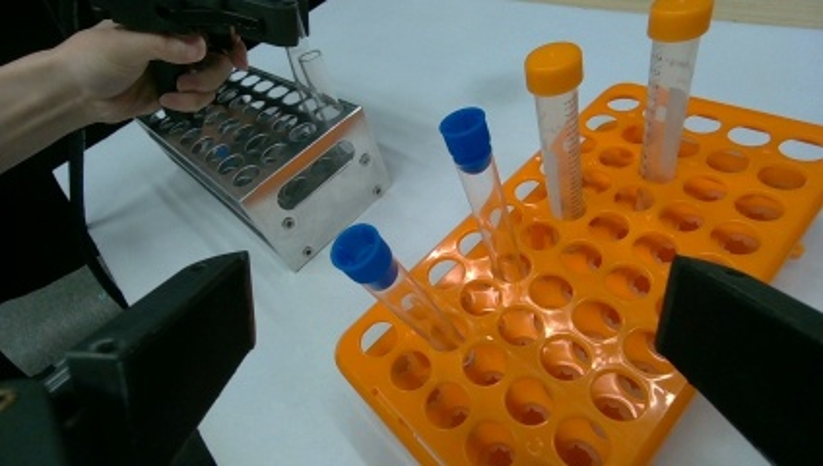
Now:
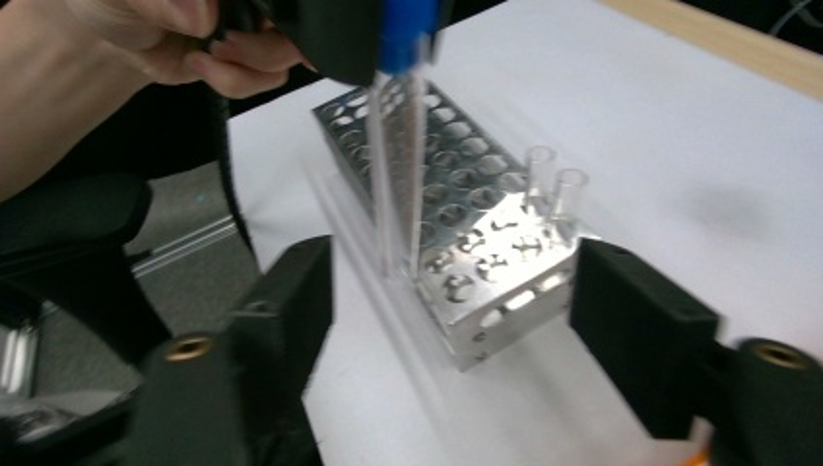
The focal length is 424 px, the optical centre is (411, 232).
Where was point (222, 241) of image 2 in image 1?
hidden
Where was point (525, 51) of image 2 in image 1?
[335, 36]
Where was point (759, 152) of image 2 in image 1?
[517, 47]
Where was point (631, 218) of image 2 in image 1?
[427, 119]
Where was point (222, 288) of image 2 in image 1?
hidden
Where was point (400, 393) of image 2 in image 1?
hidden
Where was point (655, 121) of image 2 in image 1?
[440, 51]
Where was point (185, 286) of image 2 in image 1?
hidden
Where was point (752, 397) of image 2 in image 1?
on the gripper
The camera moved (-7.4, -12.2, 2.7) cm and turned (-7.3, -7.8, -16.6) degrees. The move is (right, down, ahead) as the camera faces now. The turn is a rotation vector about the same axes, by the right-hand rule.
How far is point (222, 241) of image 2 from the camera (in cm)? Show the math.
Same point in image 1: hidden, so can't triangulate
Depth by eye ≈ 132.0 cm
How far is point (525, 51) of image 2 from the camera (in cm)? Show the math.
Same point in image 1: (335, 36)
Lens distortion: small
Corrected for the turn = (335, 36) rotated by (7.3, 7.8, 16.6) degrees = (460, -38)
Parallax in y = -38 - 51 = -89 px
Pixels from centre = -38 - 232 = -270 px
Depth = (focal length × move down - pixels from centre × move ahead) / parallax = (424 × (-12.2) - (-270) × 2.7) / (-89) = (-5172.8 - (-729)) / (-89) = -4443.8 / (-89) = 49.9 cm
